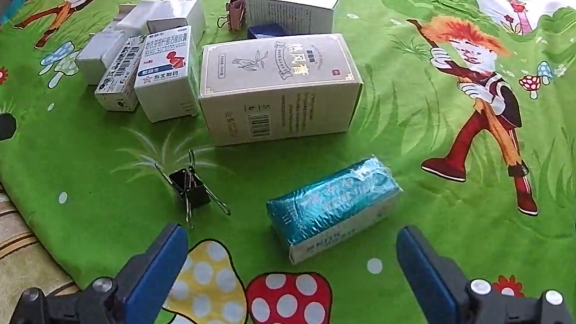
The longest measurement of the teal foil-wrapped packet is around 7.0 cm.
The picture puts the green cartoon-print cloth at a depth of 20.6 cm.
